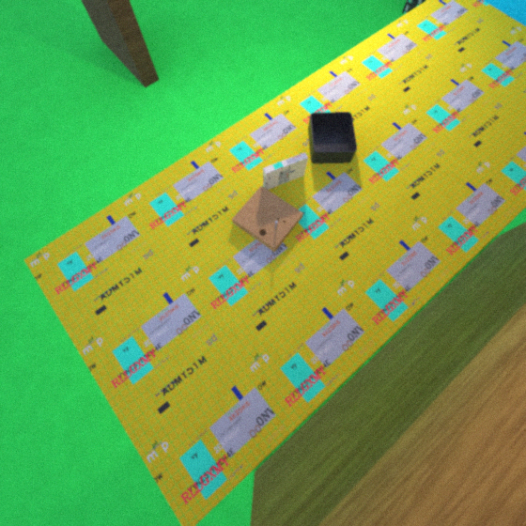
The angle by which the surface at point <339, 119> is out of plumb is 1 deg.
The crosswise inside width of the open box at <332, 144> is 10 cm.
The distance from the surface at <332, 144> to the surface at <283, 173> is 17 cm.
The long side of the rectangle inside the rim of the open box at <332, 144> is 11 cm.
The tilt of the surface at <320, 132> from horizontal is 0 deg.
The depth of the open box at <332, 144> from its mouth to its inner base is 4 cm.
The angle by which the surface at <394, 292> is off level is 0 deg.
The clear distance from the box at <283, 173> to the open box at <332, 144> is 4 cm.
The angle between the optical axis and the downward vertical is 18 deg.
